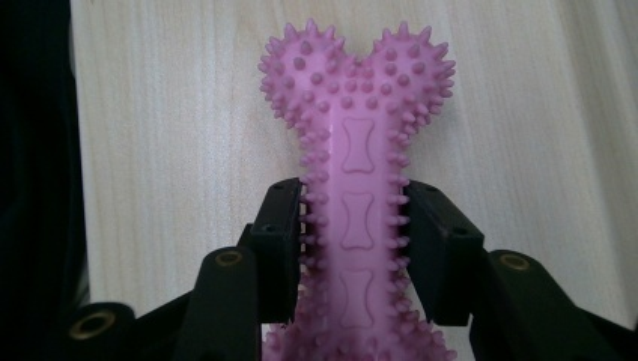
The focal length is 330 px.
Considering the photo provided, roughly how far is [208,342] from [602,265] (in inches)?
5.19

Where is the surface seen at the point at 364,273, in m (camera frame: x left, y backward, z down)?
(-0.010, -0.073, 0.021)

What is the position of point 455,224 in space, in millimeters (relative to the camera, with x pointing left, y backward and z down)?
(-28, -67, 9)

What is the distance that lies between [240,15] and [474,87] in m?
0.095

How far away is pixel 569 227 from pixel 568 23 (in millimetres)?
76

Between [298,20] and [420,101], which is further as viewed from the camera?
[298,20]

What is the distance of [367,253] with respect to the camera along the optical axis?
0.074 metres

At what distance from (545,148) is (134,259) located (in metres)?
0.156

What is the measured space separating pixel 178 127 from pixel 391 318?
101 mm

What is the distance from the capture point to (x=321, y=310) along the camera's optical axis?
0.073 m

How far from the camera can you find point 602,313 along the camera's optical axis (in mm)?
111

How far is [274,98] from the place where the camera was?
82mm

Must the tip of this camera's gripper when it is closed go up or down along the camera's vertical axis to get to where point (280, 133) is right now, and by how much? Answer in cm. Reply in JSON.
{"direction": "up", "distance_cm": 2.4}

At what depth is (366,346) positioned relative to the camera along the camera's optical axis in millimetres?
71

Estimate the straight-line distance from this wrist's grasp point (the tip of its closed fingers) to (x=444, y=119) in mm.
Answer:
48

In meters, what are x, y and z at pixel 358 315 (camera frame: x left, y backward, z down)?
(-0.009, -0.072, 0.030)

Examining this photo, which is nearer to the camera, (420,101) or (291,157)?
(420,101)

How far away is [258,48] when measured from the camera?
0.417 feet

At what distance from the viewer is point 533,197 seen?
0.380 ft

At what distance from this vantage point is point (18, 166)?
18.2 cm

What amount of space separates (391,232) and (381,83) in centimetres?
3.5

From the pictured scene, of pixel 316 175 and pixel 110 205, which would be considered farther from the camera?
pixel 110 205

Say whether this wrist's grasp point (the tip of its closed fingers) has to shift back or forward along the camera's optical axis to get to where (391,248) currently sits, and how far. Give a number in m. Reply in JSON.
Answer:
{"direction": "back", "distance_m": 0.037}

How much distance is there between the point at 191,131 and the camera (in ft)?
0.409

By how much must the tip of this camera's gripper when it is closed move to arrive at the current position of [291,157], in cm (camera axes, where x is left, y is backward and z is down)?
(1.9, -1.0, -1.5)
